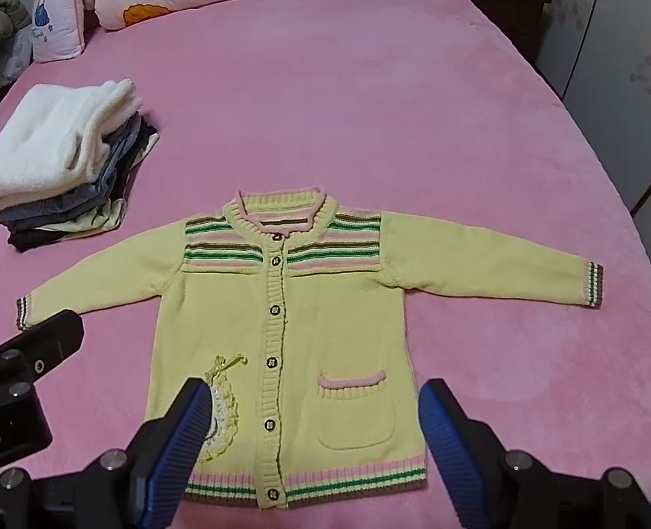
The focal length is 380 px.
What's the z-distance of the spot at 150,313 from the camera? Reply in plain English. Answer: From the lens, the spot at 150,313 is about 17 in away.
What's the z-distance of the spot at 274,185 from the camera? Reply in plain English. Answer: From the lens, the spot at 274,185 is about 21 in away.
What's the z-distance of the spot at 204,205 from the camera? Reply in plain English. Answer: From the lens, the spot at 204,205 is about 21 in away.
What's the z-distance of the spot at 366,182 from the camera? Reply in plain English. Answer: From the lens, the spot at 366,182 is about 21 in away.
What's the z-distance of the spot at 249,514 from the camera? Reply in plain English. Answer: From the lens, the spot at 249,514 is about 12 in away.
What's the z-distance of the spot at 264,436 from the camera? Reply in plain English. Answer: From the lens, the spot at 264,436 is about 13 in away.
